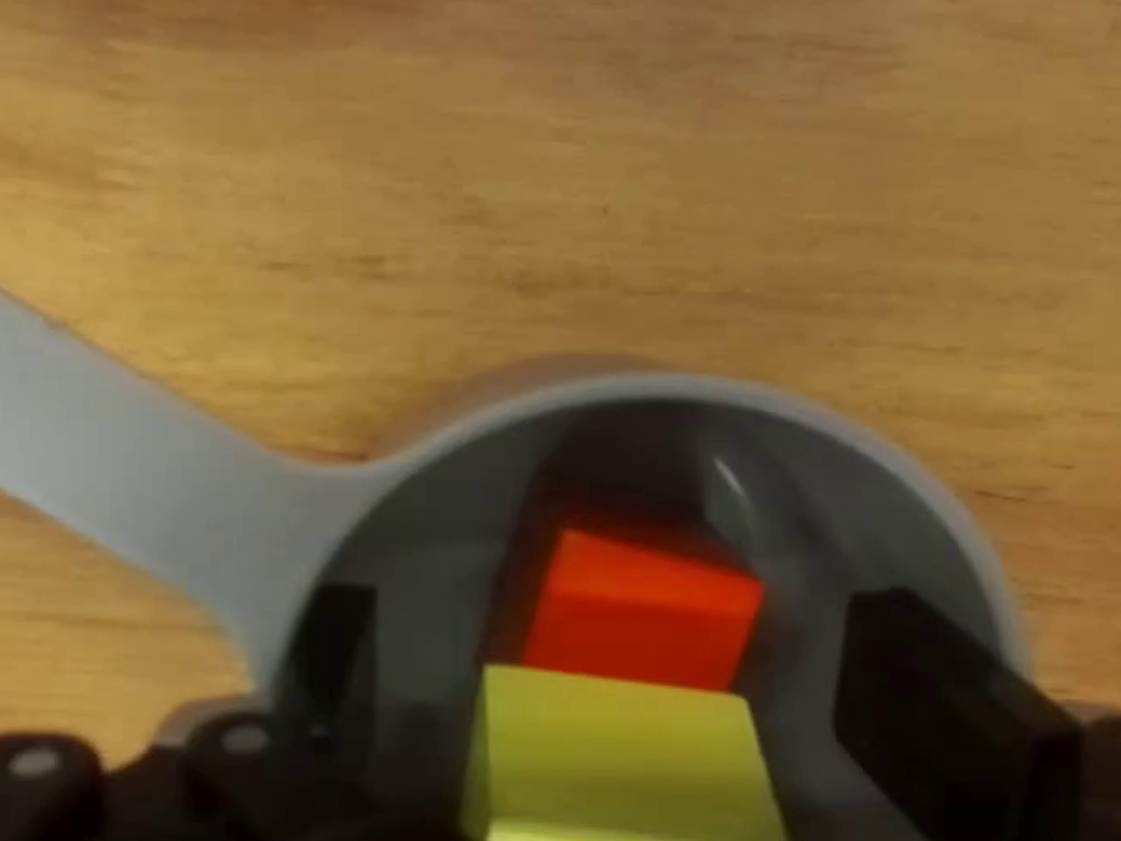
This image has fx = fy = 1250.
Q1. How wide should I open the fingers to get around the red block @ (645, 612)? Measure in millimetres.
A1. Roughly 19 millimetres

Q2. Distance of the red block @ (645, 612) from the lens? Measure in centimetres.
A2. Roughly 16.9 centimetres

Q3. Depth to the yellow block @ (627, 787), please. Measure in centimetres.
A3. Roughly 15.1 centimetres

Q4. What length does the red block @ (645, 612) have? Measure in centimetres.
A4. Roughly 2.9 centimetres

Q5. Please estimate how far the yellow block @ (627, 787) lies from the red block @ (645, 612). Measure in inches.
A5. Roughly 1.1 inches

